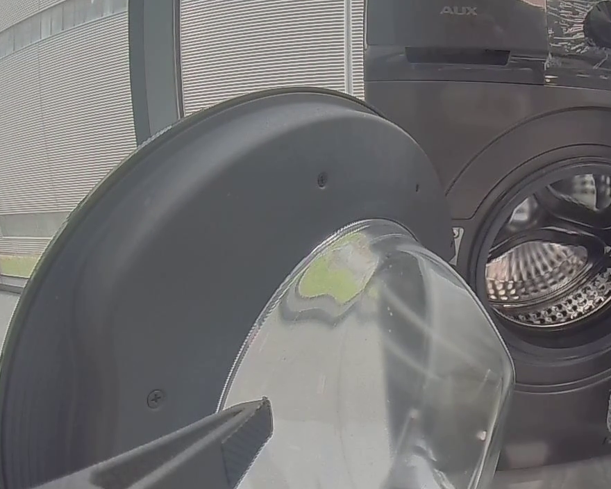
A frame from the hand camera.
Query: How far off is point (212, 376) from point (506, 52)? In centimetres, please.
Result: It's about 41.5 cm.
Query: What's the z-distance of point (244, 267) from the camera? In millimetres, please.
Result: Roughly 168 mm from the viewpoint.
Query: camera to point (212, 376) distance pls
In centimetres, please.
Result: 15.9 cm from the camera.
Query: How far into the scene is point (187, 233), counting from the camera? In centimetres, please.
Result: Roughly 14.3 cm.
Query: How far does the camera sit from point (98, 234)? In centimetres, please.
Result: Its depth is about 12.9 cm.
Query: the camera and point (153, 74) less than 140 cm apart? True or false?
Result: True
